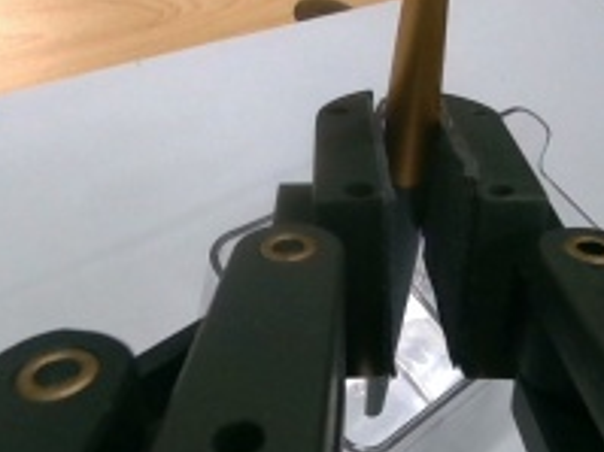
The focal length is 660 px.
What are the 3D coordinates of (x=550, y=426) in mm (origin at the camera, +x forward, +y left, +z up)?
(79, -31, -25)

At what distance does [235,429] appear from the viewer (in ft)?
0.186

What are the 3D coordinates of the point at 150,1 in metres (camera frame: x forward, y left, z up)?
(0.397, 0.089, 0.133)

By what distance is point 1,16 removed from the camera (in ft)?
1.176

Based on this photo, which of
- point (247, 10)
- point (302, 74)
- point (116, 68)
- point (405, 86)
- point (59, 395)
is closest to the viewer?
point (59, 395)

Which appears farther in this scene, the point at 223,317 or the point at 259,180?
the point at 259,180

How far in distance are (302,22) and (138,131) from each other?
13.4 centimetres

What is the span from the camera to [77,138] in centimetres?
29.8

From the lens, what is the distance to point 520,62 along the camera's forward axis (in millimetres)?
421

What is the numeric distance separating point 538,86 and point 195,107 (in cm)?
22.2

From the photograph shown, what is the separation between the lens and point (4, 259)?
0.839 feet

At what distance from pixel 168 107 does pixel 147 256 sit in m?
0.086

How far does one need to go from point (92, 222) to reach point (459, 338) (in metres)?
0.211

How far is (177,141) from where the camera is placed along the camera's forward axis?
311 millimetres

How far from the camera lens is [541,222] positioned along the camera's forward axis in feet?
0.275

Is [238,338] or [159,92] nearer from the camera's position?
[238,338]

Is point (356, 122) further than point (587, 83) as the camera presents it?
No

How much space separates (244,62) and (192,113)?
51 millimetres

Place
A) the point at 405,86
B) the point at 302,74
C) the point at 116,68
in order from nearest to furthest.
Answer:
1. the point at 405,86
2. the point at 116,68
3. the point at 302,74

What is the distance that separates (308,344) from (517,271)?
3.4cm

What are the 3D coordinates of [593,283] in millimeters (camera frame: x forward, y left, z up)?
(70, -32, -6)

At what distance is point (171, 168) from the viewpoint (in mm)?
301

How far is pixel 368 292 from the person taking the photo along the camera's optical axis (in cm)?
8.7
